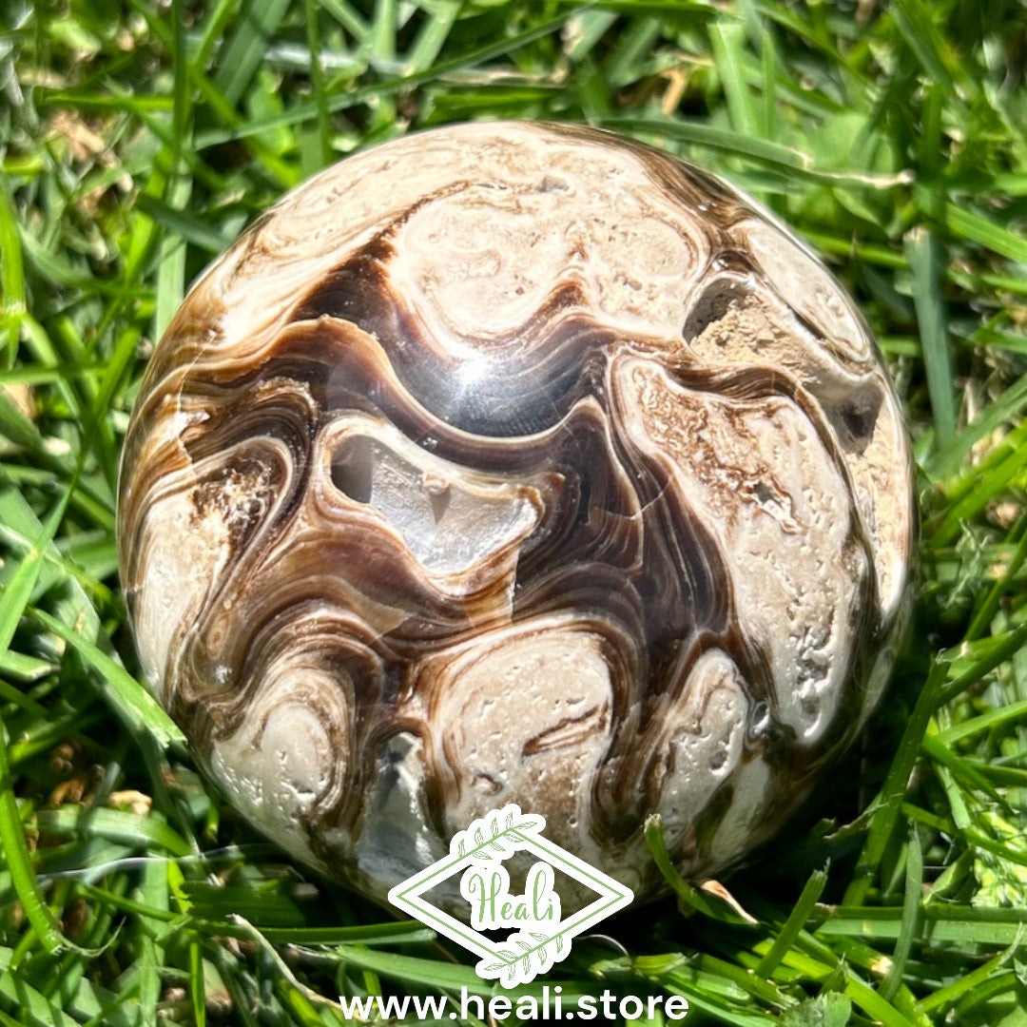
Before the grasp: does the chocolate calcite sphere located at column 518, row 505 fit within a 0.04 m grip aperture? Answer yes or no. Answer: no
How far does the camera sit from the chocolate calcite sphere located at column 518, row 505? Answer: Approximately 175 mm.
